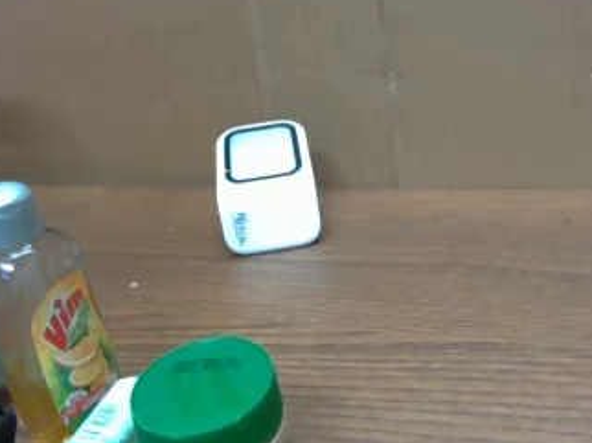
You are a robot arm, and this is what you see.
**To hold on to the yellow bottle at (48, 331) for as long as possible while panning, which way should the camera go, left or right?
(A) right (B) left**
B

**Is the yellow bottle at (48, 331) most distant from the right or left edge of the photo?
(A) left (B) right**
B

